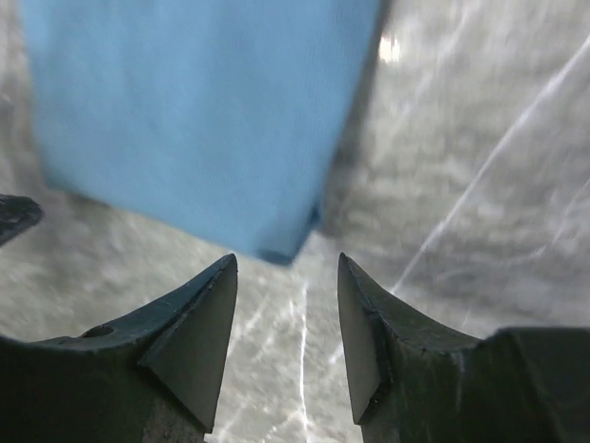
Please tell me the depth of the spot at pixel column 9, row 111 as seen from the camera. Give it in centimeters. It's about 25.0 centimeters away.
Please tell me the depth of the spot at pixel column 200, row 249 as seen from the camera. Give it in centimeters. About 22.1 centimeters.
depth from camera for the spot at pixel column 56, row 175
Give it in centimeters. Its depth is about 22.2 centimeters.
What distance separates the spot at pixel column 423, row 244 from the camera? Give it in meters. 0.171 meters, roughly.
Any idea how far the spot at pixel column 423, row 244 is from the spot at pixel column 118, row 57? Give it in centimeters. It comes to 16.9 centimeters.
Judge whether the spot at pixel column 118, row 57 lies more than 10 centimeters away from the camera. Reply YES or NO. YES.
